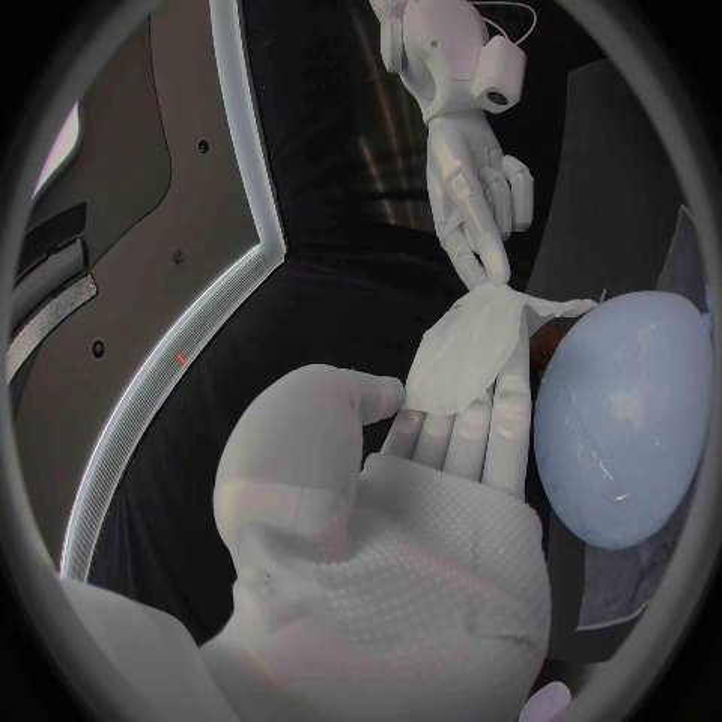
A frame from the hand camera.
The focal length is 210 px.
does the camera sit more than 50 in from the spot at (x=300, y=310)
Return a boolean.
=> False
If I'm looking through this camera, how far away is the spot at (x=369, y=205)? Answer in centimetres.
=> About 98.7 cm.
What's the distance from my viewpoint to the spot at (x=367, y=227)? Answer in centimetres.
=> 105.8 cm, roughly.
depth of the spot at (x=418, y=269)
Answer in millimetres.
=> It's roughly 1031 mm from the lens.
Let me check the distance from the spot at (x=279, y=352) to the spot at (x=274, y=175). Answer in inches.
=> Straight line: 40.0 in.
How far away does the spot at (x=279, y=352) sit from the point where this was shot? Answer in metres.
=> That's 0.932 m.
